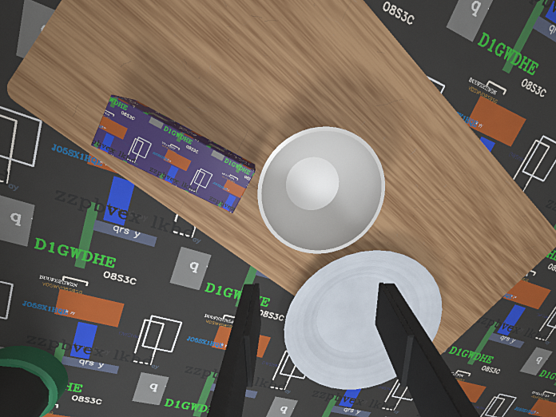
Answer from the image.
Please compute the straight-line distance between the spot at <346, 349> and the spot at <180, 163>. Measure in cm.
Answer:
Roughly 31 centimetres
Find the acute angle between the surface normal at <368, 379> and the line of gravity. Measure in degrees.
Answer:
Roughly 22 deg
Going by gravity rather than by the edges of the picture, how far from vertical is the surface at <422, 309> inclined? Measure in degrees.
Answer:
Roughly 68 deg
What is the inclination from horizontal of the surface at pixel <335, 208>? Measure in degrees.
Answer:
Roughly 49 deg
